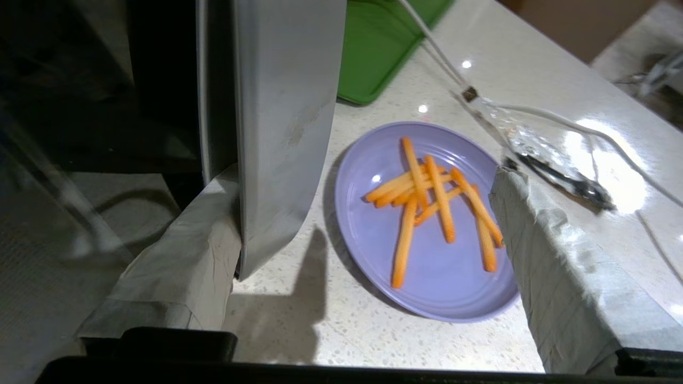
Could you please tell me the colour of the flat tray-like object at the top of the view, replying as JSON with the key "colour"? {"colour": "green"}
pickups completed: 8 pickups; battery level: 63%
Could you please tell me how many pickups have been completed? 8 pickups
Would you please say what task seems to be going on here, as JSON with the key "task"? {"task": "handling what look like fries on a plate with a gripper"}
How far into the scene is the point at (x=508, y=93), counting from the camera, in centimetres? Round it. about 45 cm
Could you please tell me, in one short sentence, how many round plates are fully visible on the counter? There is one round plate.
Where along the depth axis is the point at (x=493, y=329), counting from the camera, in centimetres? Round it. about 30 cm
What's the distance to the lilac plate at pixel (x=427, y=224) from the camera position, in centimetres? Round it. about 32 cm
